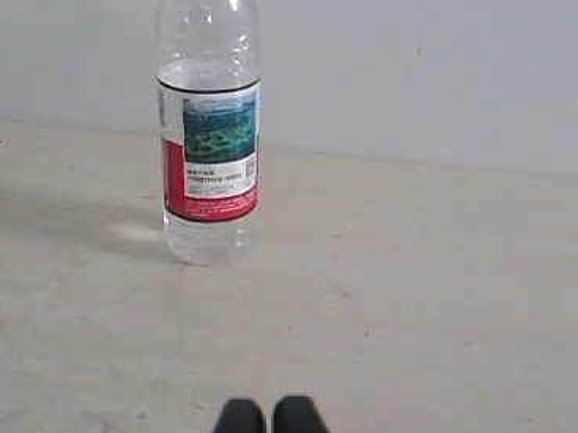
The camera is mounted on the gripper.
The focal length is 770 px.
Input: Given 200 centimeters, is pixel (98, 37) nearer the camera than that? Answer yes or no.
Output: Yes
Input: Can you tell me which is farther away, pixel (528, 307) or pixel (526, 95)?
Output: Pixel (526, 95)
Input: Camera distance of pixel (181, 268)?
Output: About 52.1 centimeters
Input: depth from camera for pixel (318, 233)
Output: About 57.0 centimeters
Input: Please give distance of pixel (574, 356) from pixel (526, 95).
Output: About 26.1 centimeters
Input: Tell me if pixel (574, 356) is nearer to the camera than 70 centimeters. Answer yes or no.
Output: Yes
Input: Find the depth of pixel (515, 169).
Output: About 67.2 centimeters
